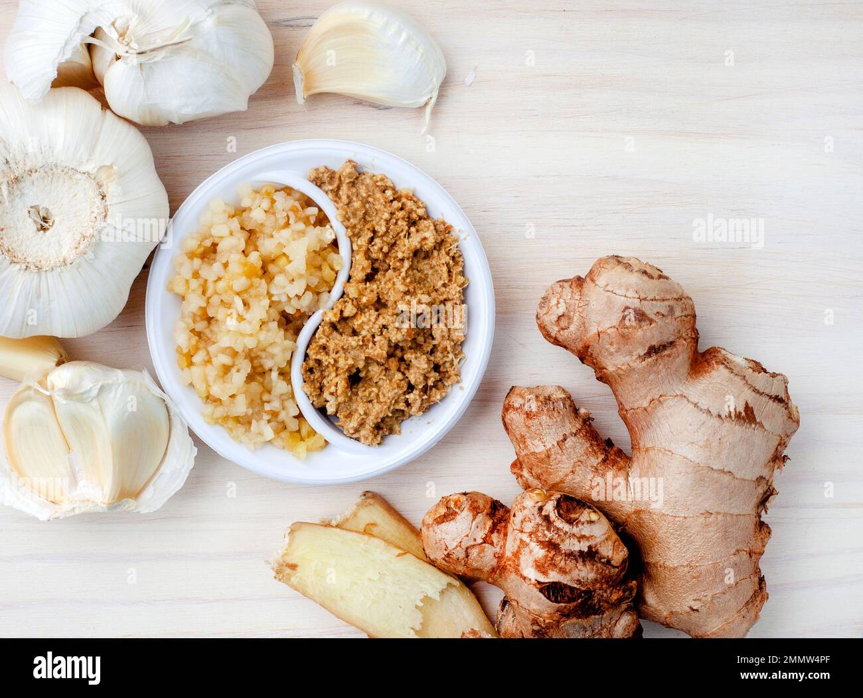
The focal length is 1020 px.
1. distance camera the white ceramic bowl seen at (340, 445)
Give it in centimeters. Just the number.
23.2
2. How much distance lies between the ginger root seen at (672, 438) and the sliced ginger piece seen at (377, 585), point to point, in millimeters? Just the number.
75
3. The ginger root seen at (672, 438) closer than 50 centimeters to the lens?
Yep.
